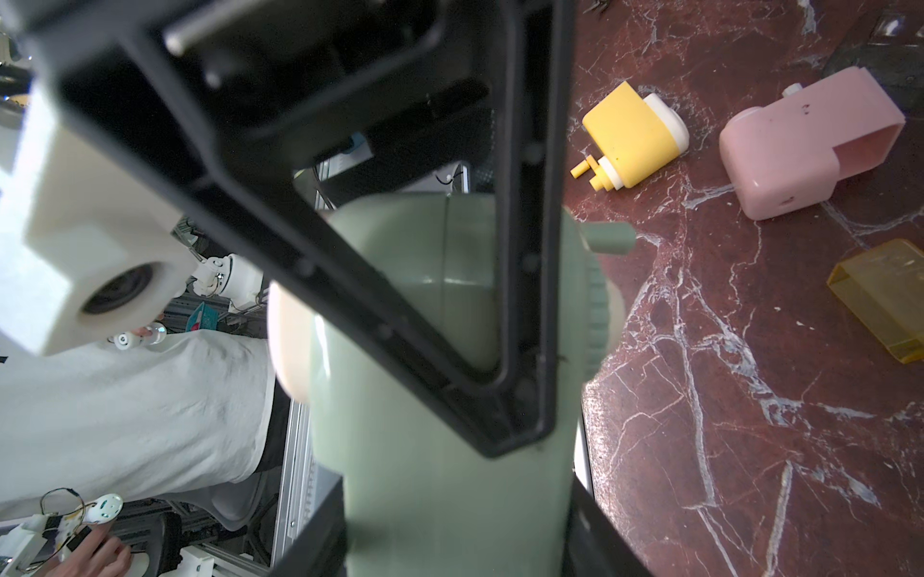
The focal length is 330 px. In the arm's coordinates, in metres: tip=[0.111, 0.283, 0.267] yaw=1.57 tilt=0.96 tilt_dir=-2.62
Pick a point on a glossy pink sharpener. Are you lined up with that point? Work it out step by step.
Glossy pink sharpener: pixel (800, 149)
Going straight down, the gripper lands at: (625, 425)
Gap right in the image ≈ 0.145 m
Gap up in the image ≈ 0.171 m
Image right, in the arm's axes = (cos(yaw), sin(yaw)) = (cos(1.57), sin(1.57)) = (0.001, 1.000)
Image up, in the arm's axes = (-sin(yaw), cos(yaw)) = (-1.000, 0.001)
Move = gap right · image right + gap up · image up = 0.145 · (0.001, 1.000) + 0.171 · (-1.000, 0.001) = (-0.171, 0.145) m
Goal = tip + move = (0.111, 0.283) + (-0.171, 0.145) = (-0.060, 0.428) m
Distance to move = √((-0.171)² + 0.145²) = 0.224 m
Lined up (within 0.02 m)? 0.224 ≥ 0.02, so no
